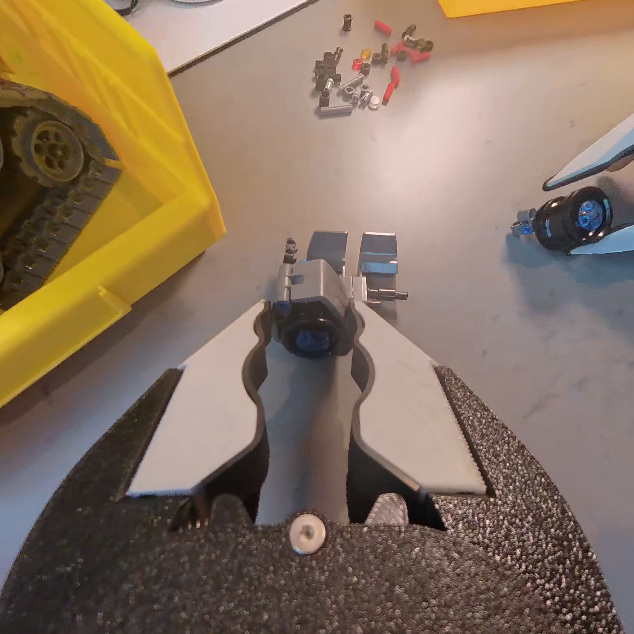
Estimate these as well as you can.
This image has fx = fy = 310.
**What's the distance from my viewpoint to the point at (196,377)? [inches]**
Roughly 3.5 inches.

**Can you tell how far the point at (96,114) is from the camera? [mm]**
Roughly 182 millimetres.

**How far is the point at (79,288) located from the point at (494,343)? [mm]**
Roughly 210 millimetres.

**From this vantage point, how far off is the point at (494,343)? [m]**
Roughly 0.182 metres.

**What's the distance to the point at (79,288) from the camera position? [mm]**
Roughly 131 millimetres.

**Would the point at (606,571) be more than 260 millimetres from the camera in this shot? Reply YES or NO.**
NO.

